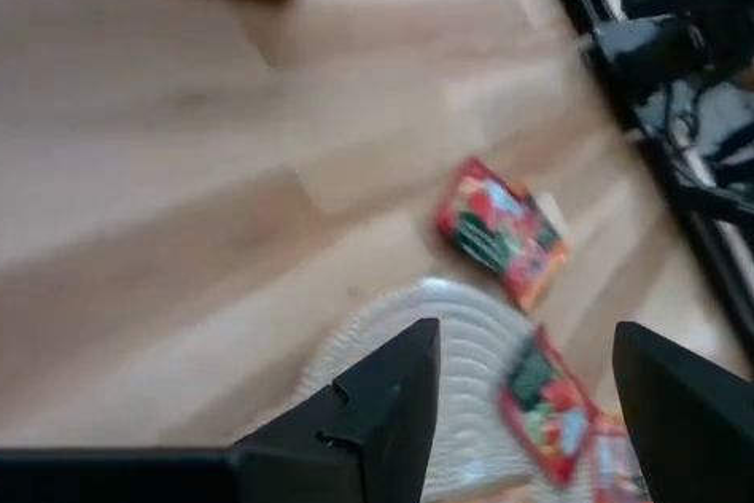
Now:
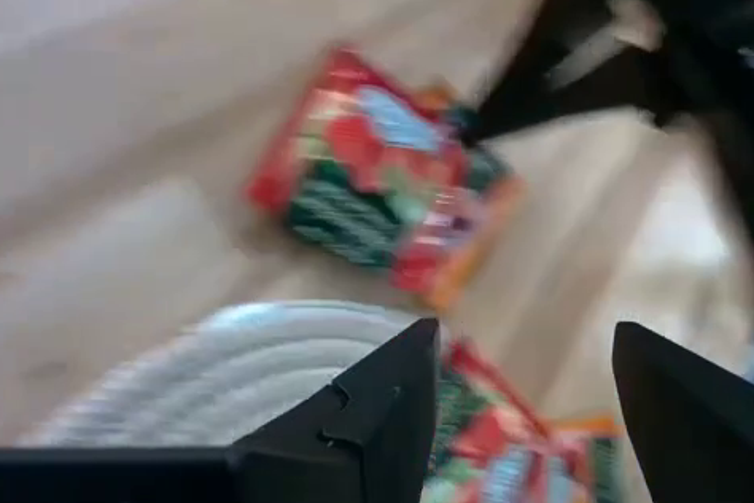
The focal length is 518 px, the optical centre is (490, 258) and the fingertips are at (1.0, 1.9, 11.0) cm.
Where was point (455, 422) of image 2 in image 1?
[542, 377]
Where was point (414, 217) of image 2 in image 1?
[513, 251]
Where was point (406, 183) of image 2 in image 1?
[510, 232]
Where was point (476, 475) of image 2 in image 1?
[556, 417]
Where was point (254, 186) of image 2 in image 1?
[436, 220]
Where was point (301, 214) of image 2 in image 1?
[461, 236]
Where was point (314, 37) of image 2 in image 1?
[461, 151]
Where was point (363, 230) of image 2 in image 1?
[490, 251]
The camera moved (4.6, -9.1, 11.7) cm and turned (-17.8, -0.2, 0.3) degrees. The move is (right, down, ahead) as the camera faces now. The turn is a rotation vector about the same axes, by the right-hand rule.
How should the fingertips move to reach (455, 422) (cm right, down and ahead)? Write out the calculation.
In image 1: (542, 377)
Lens distortion: small
Corrected for the turn = (542, 377) rotated by (17.8, 0.2, -0.3) degrees = (543, 214)
Parallax in y = 214 - 422 = -208 px
Pixels from centre = 214 - 258 = -44 px
Depth = (focal length × move down - pixels from centre × move ahead) / parallax = (518 × (-9.1) - (-44) × 11.7) / (-208) = (-4713.8 - (-514.8)) / (-208) = -4199 / (-208) = 20.2 cm
Right of the camera = (x - centre x) × depth / focal length = (455 - 490) × 20.2 / 518 = -1.4 cm
Down from the camera = (y - centre y) × depth / focal length = (422 - 258) × 20.2 / 518 = 6.4 cm
Offset = (right, down, depth) - fingertips = (-1.4, 6.4, 20.2) - (1.0, 1.9, 11.0) = (-2.4, 4.5, 9.2) cm
Between the fingers? no
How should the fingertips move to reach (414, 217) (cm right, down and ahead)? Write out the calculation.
In image 1: (513, 251)
Lens distortion: small
Corrected for the turn = (513, 251) rotated by (17.8, 0.2, -0.3) degrees = (516, 84)
Parallax in y = 84 - 217 = -133 px
Pixels from centre = 84 - 258 = -174 px
Depth = (focal length × move down - pixels from centre × move ahead) / parallax = (518 × (-9.1) - (-174) × 11.7) / (-133) = (-4713.8 - (-2035.8)) / (-133) = -2678 / (-133) = 20.1 cm
Right of the camera = (x - centre x) × depth / focal length = (414 - 490) × 20.1 / 518 = -2.9 cm
Down from the camera = (y - centre y) × depth / focal length = (217 - 258) × 20.1 / 518 = -1.6 cm
Offset = (right, down, depth) - fingertips = (-2.9, -1.6, 20.1) - (1.0, 1.9, 11.0) = (-3.9, -3.5, 9.1) cm
Between the fingers? no
